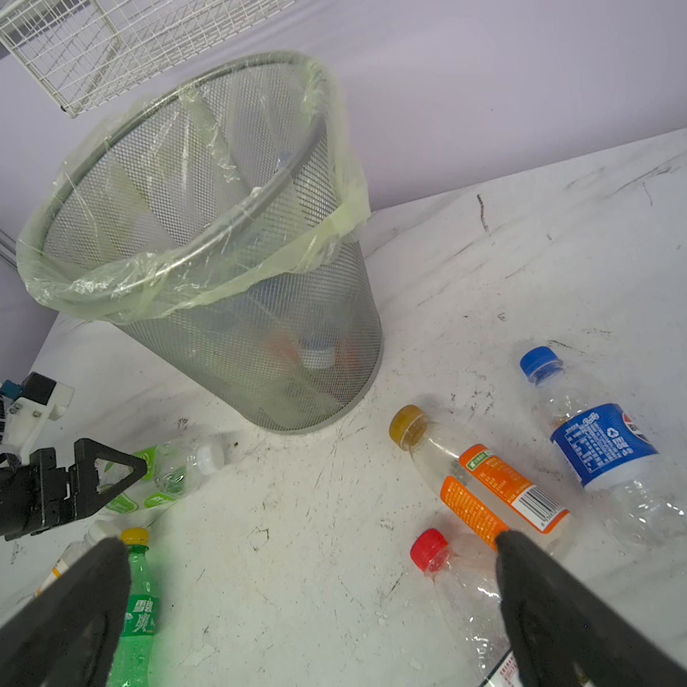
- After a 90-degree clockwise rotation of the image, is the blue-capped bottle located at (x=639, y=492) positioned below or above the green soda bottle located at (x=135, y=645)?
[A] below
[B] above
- A
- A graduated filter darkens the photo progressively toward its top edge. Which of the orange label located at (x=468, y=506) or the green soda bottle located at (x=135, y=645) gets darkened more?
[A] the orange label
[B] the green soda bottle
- A
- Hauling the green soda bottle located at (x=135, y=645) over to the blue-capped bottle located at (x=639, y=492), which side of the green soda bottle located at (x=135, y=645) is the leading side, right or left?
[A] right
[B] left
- A
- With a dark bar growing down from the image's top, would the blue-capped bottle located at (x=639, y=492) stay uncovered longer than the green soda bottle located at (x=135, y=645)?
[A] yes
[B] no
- B
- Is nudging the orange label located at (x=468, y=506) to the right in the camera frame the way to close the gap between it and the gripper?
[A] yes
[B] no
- B
